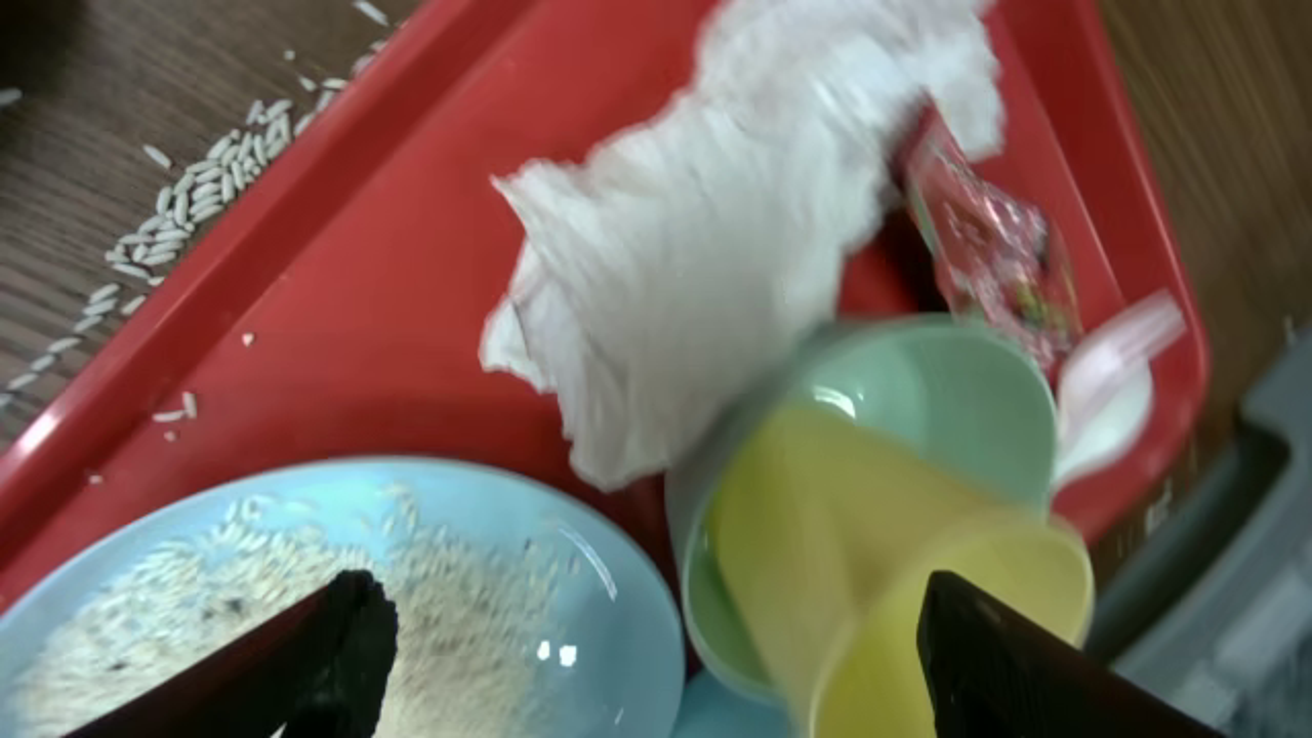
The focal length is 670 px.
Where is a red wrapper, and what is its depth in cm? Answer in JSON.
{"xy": [995, 242], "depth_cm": 19.6}
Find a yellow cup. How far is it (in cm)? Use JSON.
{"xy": [841, 519], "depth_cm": 14.1}
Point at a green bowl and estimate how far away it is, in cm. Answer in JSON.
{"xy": [931, 382], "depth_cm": 21.0}
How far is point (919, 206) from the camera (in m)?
0.175
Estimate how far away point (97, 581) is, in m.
0.152
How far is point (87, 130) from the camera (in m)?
0.133
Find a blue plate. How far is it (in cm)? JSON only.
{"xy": [603, 654], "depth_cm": 21.7}
